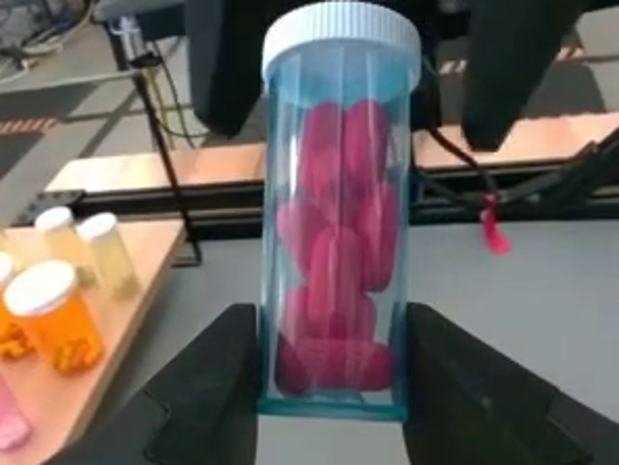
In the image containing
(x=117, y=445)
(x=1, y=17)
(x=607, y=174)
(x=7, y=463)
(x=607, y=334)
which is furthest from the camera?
(x=1, y=17)

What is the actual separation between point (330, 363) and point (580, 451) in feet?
0.13

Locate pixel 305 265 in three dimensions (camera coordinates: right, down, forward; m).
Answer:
(-0.001, 0.005, 0.101)

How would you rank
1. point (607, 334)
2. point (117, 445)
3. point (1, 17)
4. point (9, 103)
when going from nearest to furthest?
point (117, 445) → point (607, 334) → point (9, 103) → point (1, 17)

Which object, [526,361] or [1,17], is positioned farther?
[1,17]

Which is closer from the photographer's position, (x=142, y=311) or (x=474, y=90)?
(x=474, y=90)

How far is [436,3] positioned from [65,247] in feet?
1.88

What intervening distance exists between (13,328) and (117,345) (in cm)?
7.6

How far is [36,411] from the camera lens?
0.42m

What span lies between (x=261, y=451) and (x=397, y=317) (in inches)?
13.69

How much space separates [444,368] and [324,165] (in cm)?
3.7

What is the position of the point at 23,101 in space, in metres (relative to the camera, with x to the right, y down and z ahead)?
(-1.474, -0.678, 3.372)

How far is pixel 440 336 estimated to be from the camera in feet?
0.31

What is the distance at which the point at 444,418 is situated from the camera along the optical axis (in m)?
0.08

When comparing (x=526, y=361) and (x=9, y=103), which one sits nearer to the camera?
(x=526, y=361)

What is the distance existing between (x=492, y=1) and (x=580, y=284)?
424 millimetres

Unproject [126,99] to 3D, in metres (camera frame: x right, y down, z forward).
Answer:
(-0.875, -0.635, 3.147)

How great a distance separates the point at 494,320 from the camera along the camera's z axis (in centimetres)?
47.6

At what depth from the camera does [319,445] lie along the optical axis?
1.377 ft

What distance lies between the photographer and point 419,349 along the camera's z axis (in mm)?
91

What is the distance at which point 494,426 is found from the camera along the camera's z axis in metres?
0.07

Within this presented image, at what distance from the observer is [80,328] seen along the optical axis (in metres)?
0.44

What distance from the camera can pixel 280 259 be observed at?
0.339ft
